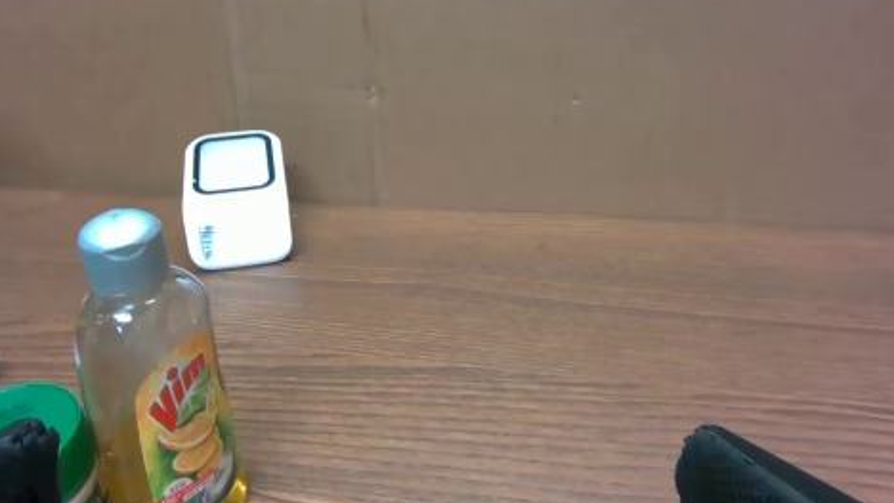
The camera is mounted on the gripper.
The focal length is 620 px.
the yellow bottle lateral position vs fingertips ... 93 mm to the left
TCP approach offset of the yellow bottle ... 125 mm
